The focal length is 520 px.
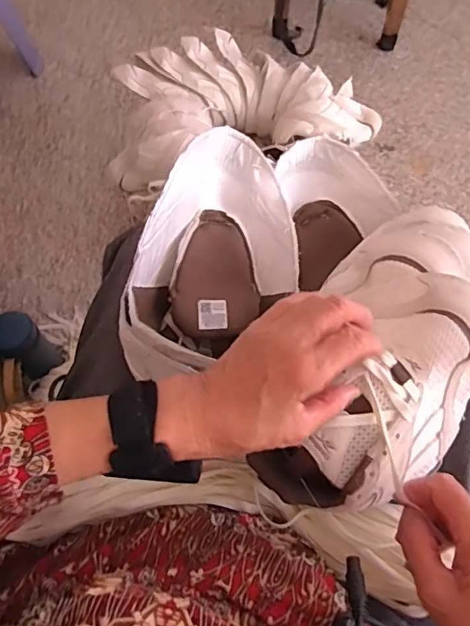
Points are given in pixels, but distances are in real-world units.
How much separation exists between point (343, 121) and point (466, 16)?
28.74 inches

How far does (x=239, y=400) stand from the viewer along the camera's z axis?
0.325 metres

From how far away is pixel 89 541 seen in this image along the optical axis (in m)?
0.392

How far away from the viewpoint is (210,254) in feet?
1.499

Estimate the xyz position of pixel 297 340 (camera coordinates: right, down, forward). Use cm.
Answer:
(4.0, 1.7, 32.8)

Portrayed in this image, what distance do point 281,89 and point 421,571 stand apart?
83.9 cm

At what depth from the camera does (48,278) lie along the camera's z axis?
1033 mm

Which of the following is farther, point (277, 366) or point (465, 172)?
point (465, 172)

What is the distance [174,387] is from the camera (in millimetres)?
340

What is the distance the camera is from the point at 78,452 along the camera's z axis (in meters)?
0.312

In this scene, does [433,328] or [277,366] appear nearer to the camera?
[277,366]

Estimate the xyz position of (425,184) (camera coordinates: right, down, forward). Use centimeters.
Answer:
(42.1, -28.3, 112.7)

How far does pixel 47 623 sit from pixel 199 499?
0.157m

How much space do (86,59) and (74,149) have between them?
0.264m

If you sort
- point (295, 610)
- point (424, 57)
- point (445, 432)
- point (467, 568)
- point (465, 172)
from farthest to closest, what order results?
point (424, 57)
point (465, 172)
point (445, 432)
point (295, 610)
point (467, 568)

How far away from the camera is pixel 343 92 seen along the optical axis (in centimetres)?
95.8

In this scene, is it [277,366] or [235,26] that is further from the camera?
[235,26]

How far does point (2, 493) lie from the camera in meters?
0.303

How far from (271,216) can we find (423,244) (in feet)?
0.446

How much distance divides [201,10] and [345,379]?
125.3 centimetres

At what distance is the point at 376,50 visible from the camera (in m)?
1.293

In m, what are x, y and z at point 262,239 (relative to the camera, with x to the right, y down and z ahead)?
(0.026, -0.067, 0.475)

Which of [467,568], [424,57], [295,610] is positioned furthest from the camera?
[424,57]
